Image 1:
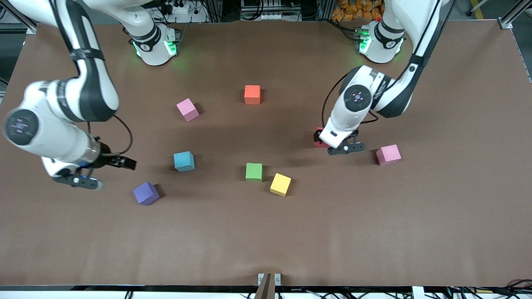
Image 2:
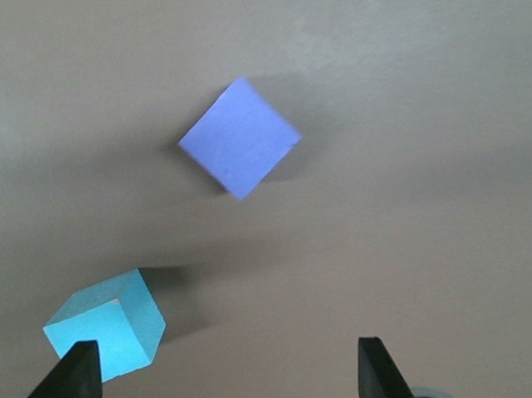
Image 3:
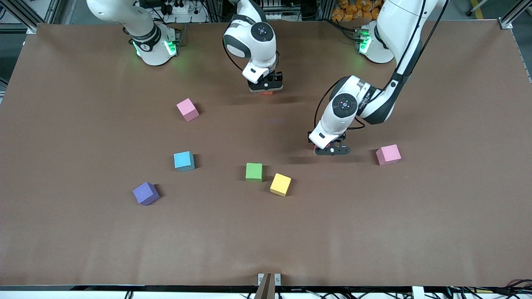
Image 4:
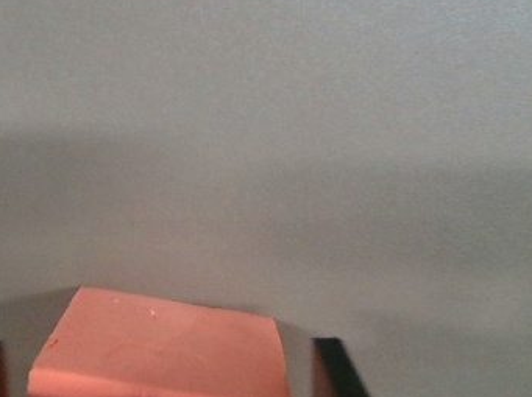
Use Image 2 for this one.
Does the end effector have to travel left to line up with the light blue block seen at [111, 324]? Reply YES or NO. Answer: YES
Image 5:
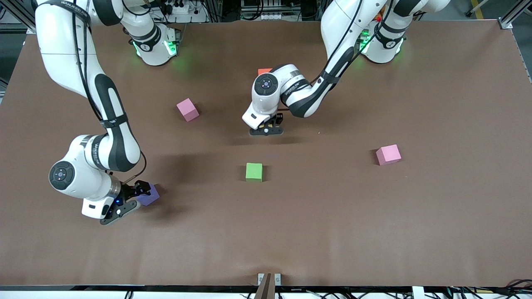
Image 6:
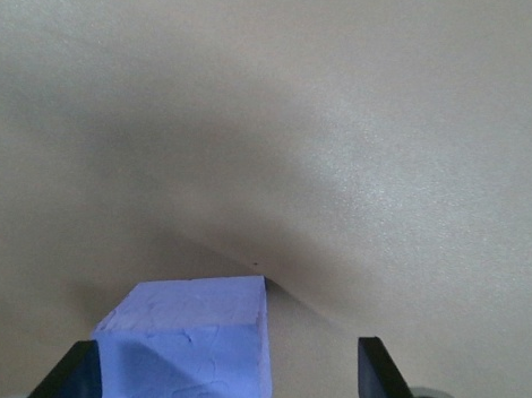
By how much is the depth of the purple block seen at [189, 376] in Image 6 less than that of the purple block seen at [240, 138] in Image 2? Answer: 139 mm
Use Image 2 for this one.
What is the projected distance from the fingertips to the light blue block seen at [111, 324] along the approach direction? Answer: Approx. 146 mm
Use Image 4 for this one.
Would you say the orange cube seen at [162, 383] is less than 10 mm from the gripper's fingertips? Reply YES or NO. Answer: NO
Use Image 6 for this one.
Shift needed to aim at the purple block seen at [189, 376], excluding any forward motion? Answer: Left 14 mm, down 6 mm
